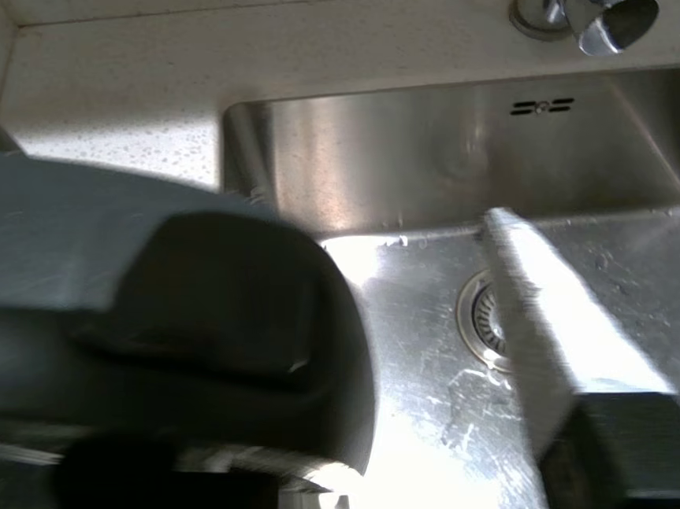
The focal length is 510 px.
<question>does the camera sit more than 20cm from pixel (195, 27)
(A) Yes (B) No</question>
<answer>A</answer>
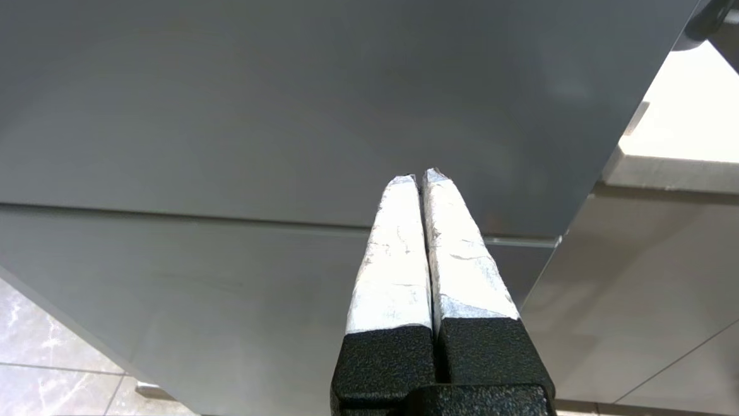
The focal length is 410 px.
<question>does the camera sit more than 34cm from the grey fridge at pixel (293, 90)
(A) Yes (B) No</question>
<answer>B</answer>
